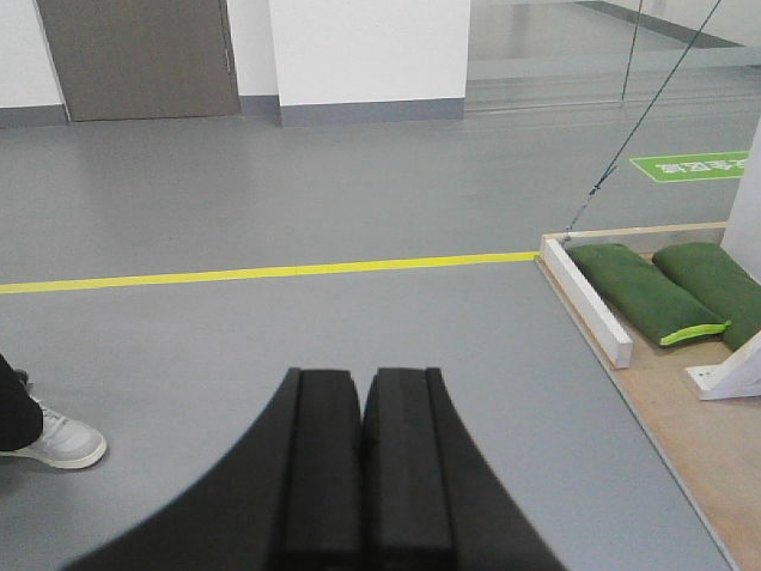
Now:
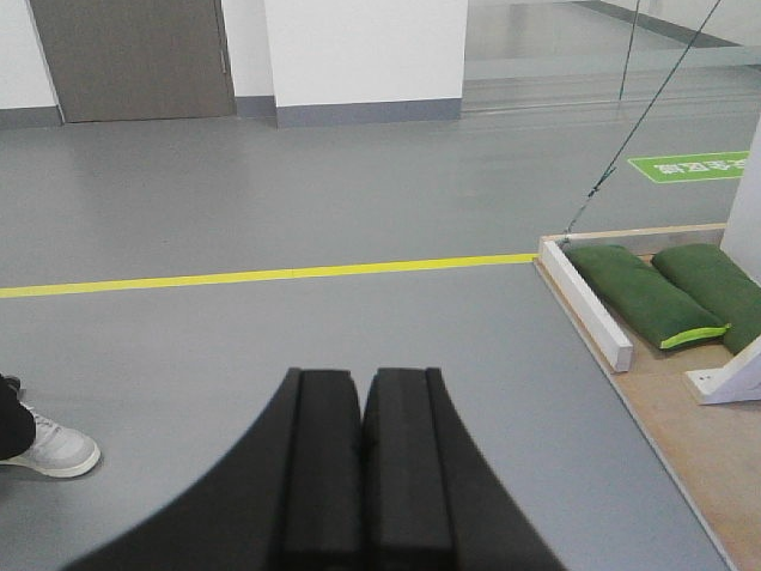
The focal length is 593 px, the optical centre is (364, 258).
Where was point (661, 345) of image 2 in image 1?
[661, 342]
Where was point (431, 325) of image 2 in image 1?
[433, 321]
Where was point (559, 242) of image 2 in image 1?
[560, 240]
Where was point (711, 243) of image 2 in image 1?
[711, 242]
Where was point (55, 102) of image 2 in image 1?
[61, 101]
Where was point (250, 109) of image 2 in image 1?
[254, 108]
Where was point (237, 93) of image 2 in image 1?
[241, 93]
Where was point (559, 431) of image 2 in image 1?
[559, 426]
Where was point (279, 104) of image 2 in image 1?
[283, 103]
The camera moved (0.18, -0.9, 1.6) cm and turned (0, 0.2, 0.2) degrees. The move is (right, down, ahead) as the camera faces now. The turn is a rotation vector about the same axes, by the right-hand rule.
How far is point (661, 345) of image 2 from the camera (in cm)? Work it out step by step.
Same point in image 1: (661, 342)
Lens distortion: small
Corrected for the turn = (661, 342) rotated by (0, -0.2, -0.2) degrees = (659, 341)
Disparity in y = 341 − 345 = -4 px, too small to triangulate
Estimated depth ≈ 140.7 cm
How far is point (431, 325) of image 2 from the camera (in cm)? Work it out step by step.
Same point in image 1: (433, 321)
Lens distortion: small
Corrected for the turn = (433, 321) rotated by (0, -0.2, -0.2) degrees = (431, 321)
Disparity in y = 321 − 325 = -4 px, too small to triangulate
Estimated depth ≈ 159.3 cm
